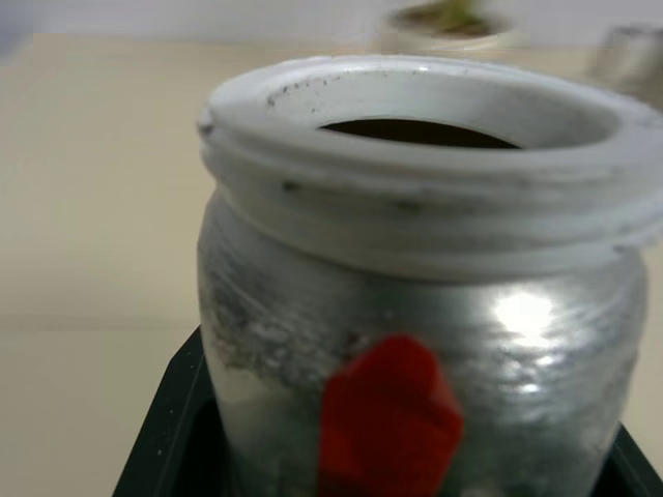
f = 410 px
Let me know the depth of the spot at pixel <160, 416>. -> 6.1 centimeters
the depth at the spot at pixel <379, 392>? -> 8.2 centimeters
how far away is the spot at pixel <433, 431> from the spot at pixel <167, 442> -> 4.6 centimeters
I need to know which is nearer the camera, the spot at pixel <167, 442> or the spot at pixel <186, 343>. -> the spot at pixel <167, 442>
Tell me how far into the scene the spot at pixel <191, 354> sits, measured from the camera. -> 7.4 centimeters
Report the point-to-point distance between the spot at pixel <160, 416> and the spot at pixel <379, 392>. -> 4.1 centimeters
